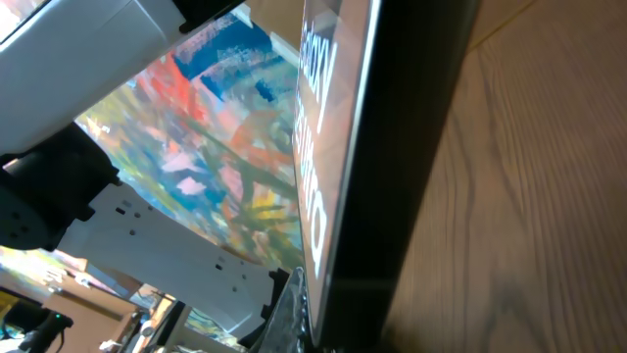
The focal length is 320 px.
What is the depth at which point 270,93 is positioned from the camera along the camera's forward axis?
0.86m

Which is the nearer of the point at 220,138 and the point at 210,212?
the point at 220,138

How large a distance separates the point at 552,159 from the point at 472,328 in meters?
0.20

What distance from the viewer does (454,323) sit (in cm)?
33.4

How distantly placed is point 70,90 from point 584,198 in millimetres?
433

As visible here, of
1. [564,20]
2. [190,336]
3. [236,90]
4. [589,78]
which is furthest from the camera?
[190,336]

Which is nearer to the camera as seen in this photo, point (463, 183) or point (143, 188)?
point (463, 183)

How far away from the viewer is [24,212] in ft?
0.79

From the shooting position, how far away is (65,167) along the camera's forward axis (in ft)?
0.88

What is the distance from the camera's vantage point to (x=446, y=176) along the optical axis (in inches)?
18.84

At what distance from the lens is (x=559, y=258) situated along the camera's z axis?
0.933 ft

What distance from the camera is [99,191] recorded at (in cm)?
28.3

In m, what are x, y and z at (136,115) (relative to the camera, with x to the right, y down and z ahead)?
(-0.590, -0.202, 1.074)

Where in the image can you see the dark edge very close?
(393, 147)

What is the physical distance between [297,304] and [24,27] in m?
0.23

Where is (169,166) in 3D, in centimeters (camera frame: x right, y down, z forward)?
(-55.0, -3.4, 124.2)

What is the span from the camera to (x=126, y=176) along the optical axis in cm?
138.2

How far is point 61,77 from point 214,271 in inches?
7.92
